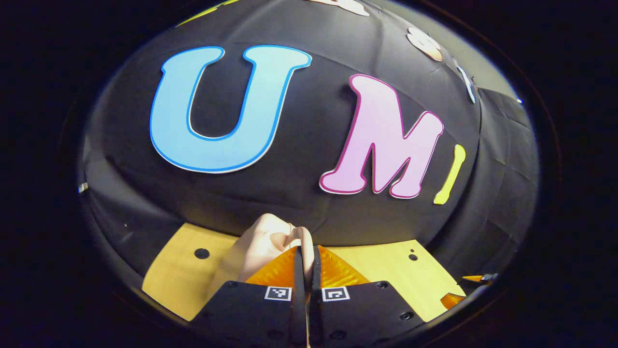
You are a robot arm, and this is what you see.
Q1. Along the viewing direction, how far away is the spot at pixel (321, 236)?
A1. ~45 cm

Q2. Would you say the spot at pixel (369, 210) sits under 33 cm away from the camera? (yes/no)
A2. no

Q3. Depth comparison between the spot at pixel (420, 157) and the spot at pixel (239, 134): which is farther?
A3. the spot at pixel (420, 157)

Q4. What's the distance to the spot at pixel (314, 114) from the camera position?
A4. ~28 cm

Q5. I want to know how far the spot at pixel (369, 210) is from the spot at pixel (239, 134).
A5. ~41 cm

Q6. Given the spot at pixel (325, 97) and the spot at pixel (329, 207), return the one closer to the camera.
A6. the spot at pixel (325, 97)

